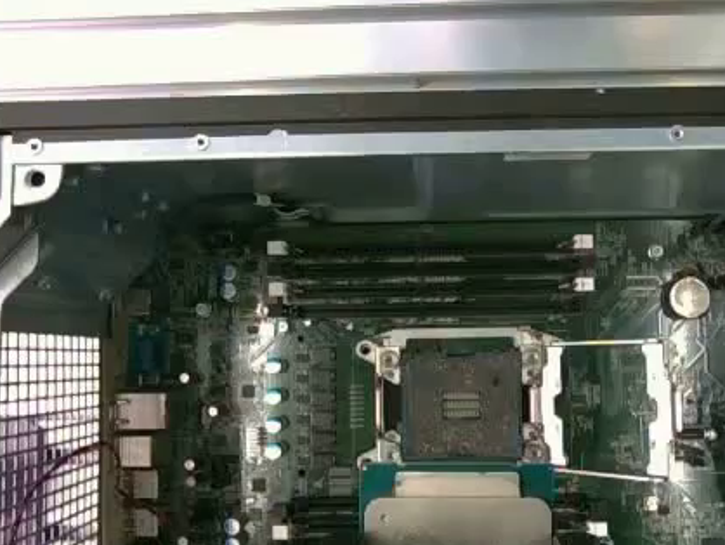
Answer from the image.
From the viewpoint of this photo, the spot at pixel [108, 328] is thirty-three centimetres away.
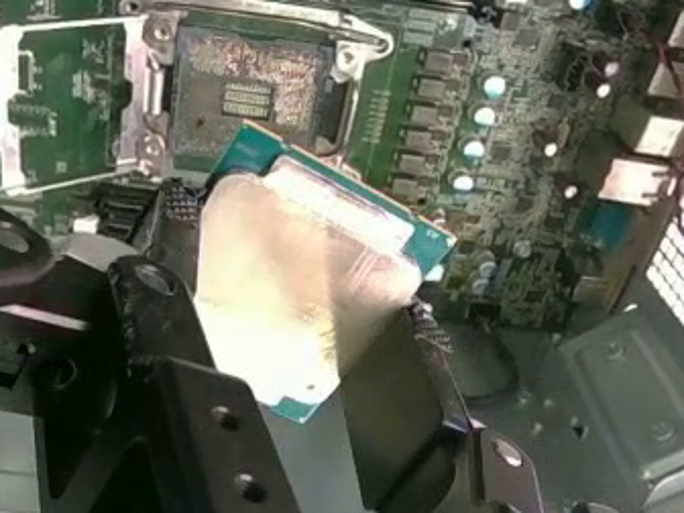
From the viewpoint of this photo, the spot at pixel [548, 5] is thirty-two centimetres away.
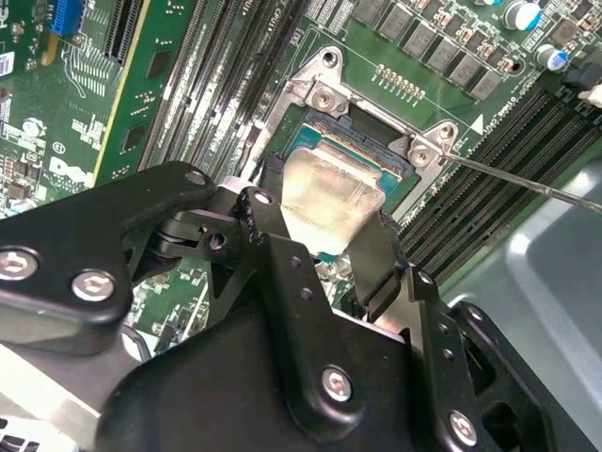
From the viewpoint of this photo, the spot at pixel [245, 345] is seven centimetres away.
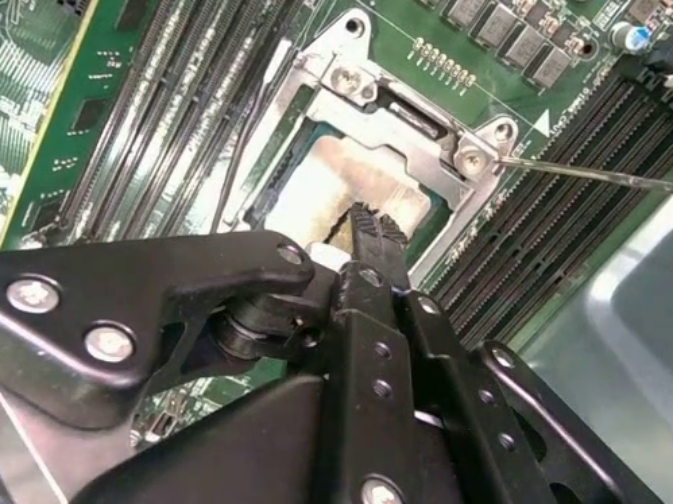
From the viewpoint of this photo, the spot at pixel [112, 255] is eight centimetres away.
